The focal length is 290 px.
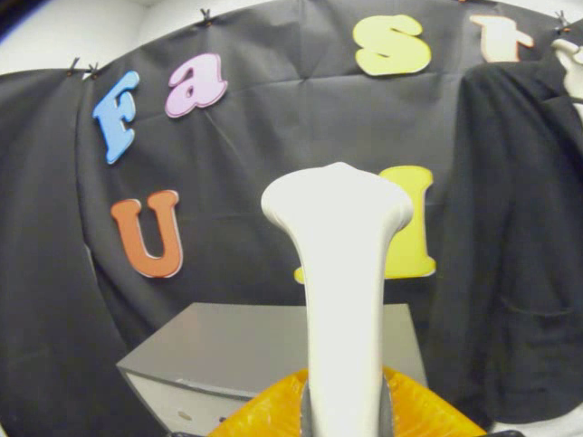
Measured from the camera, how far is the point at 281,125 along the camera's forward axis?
60.5cm

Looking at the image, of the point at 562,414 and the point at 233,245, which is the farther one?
the point at 233,245

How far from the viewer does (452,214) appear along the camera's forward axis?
309 mm

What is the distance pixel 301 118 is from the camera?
59.5cm

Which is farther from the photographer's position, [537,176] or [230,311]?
[230,311]

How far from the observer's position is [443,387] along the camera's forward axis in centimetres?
28.6

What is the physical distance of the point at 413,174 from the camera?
0.560 metres

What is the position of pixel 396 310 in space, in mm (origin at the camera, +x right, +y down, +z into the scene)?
(197, 201, 502)

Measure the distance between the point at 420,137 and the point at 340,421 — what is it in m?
0.605

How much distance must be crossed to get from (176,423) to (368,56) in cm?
93.1

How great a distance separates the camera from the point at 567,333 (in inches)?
7.65

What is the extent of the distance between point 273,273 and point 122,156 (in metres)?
0.572

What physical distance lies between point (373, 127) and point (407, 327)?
456 mm

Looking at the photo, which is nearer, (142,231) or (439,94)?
(439,94)

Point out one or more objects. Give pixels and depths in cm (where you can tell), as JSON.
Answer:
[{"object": "black jacket", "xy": [550, 258], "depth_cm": 21.5}, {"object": "grey box", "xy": [242, 353], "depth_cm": 40.0}, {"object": "white hanger", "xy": [578, 73]}, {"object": "white garment steamer", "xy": [344, 304], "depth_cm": 11.3}]

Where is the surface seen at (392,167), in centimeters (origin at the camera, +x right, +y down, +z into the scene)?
(20.3, -12.5, 57.1)

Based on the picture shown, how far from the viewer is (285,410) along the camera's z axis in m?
0.086

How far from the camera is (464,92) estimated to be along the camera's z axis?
0.899 ft
